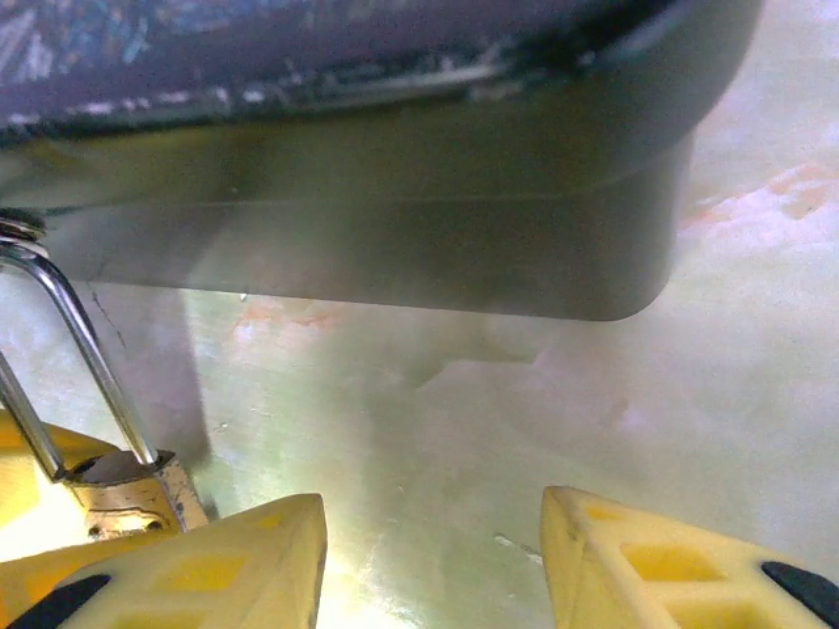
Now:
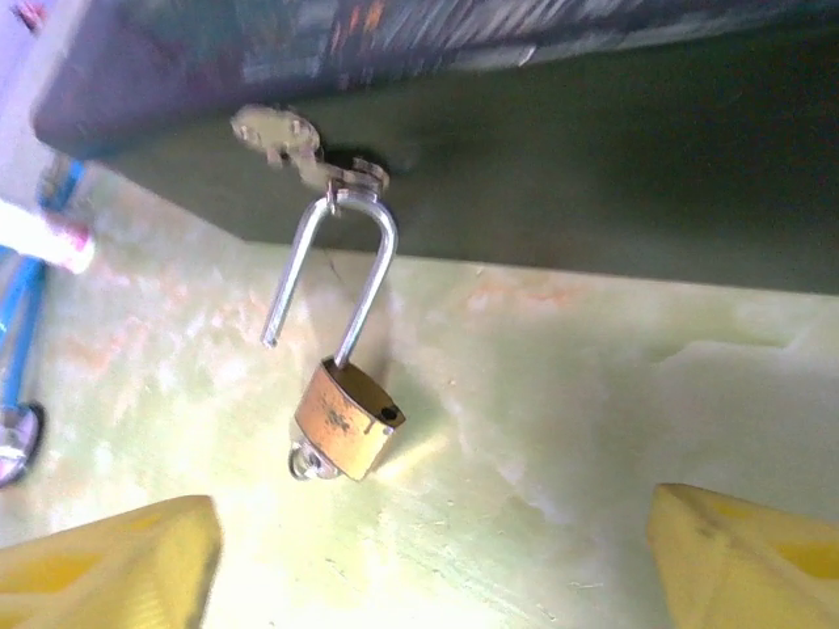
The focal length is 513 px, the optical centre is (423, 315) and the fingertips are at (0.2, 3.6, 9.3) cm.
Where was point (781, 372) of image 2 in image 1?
[530, 388]
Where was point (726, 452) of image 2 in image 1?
[485, 480]
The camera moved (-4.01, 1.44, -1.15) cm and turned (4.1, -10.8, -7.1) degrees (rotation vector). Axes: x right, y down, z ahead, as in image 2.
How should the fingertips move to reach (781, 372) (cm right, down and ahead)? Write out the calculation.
Match in image 1: (530, 388)
Lens distortion: small
Corrected for the turn = (530, 388) rotated by (-4.1, 10.8, 7.1) degrees = (625, 451)
Parallax in x = 625 - 781 = -156 px
Pixels from centre = 625 - 423 = 202 px
Depth = (focal length * move right - pixels from centre * move ahead) / parallax = (513 * (-4.01) - 202 * (-1.15)) / (-156) = (-2057.13 - (-232.3)) / (-156) = -1824.83 / (-156) = 11.7 cm
Right of the camera = (x - centre x) * depth / focal length = (781 - 423) * 11.7 / 513 = 8.2 cm
Down from the camera = (y - centre y) * depth / focal length = (372 - 315) * 11.7 / 513 = 1.3 cm
Offset = (right, down, depth) - fingertips = (8.2, 1.3, 11.7) - (0.2, 3.6, 9.3) = (8.0, -2.3, 2.4) cm
Between the fingers? no
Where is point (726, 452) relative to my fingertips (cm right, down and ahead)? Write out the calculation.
Match in image 1: (485, 480)
Lens distortion: small
Corrected for the turn = (485, 480) rotated by (-4.1, 10.8, 7.1) degrees = (564, 542)
Parallax in x = 564 - 726 = -162 px
Pixels from centre = 564 - 423 = 141 px
Depth = (focal length * move right - pixels from centre * move ahead) / parallax = (513 * (-4.01) - 141 * (-1.15)) / (-162) = (-2057.13 - (-162.15)) / (-162) = -1894.98 / (-162) = 11.7 cm
Right of the camera = (x - centre x) * depth / focal length = (726 - 423) * 11.7 / 513 = 6.9 cm
Down from the camera = (y - centre y) * depth / focal length = (452 - 315) * 11.7 / 513 = 3.1 cm
Offset = (right, down, depth) - fingertips = (6.9, 3.1, 11.7) - (0.2, 3.6, 9.3) = (6.7, -0.5, 2.4) cm
Between the fingers? no
